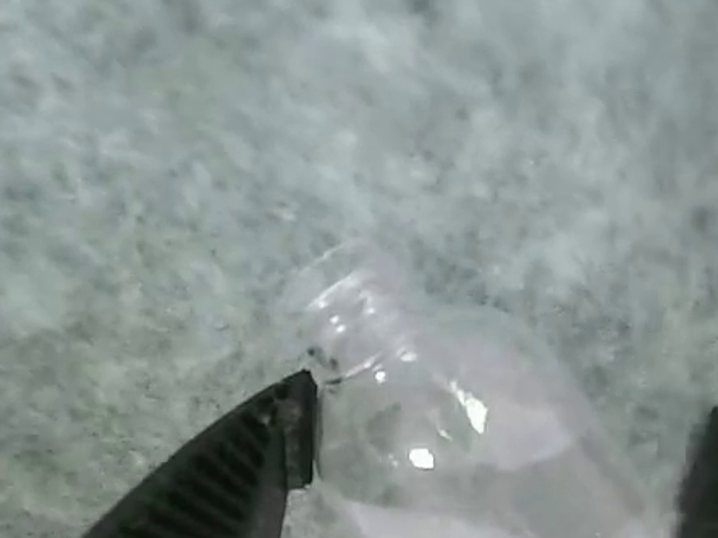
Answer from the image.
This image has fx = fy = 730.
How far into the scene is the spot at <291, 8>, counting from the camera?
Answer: The depth of the spot at <291, 8> is 10.8 cm.
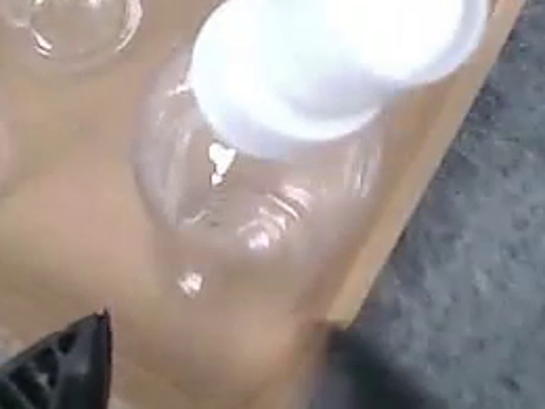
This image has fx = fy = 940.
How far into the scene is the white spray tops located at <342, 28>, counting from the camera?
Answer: The depth of the white spray tops located at <342, 28> is 9.8 cm.
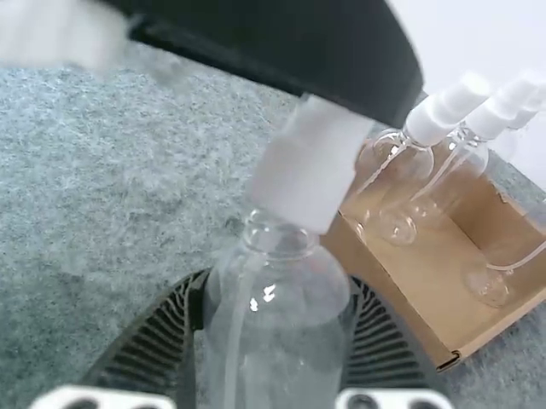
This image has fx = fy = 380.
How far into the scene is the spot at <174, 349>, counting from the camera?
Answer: The depth of the spot at <174, 349> is 9.0 cm.
